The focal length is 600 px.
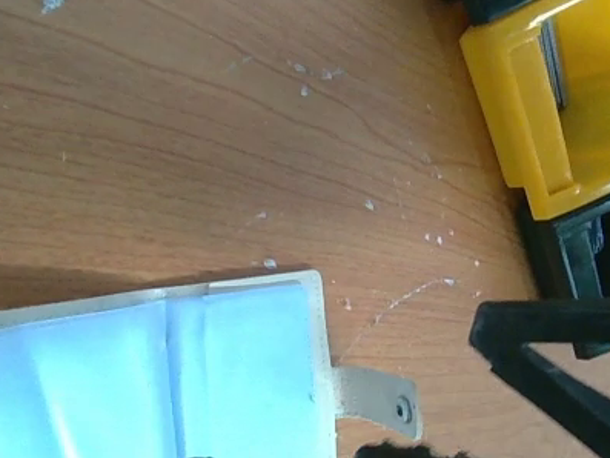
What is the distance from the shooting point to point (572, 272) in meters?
0.372

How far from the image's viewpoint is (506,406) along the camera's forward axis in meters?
0.376

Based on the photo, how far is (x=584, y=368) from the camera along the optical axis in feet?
1.623

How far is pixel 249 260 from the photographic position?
0.217 meters

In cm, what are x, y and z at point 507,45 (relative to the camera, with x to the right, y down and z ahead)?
(10.2, -9.1, 30.5)

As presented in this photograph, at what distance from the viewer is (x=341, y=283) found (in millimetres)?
256

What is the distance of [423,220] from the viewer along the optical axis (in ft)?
1.008

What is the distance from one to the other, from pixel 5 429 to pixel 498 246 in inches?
11.87

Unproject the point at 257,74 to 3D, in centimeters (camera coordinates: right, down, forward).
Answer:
(-1.7, -5.6, 22.5)

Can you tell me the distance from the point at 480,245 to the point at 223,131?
0.200m

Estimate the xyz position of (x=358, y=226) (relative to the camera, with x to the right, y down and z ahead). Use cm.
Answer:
(2.4, -0.1, 26.6)

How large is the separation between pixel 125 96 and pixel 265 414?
0.116 meters

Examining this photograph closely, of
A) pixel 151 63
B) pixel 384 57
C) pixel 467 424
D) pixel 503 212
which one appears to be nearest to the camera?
pixel 151 63

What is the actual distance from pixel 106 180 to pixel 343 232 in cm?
11.1

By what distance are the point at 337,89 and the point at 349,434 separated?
14.7cm

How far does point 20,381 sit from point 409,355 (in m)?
0.190

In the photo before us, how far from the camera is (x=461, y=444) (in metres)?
0.329

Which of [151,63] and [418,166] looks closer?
[151,63]

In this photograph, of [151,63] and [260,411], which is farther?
[260,411]

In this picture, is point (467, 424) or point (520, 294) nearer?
point (467, 424)

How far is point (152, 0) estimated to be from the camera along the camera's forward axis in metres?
0.192

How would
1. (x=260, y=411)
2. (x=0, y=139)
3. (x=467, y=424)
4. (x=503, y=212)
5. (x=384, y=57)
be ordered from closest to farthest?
(x=0, y=139)
(x=260, y=411)
(x=384, y=57)
(x=467, y=424)
(x=503, y=212)

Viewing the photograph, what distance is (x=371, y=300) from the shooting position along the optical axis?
0.887 feet
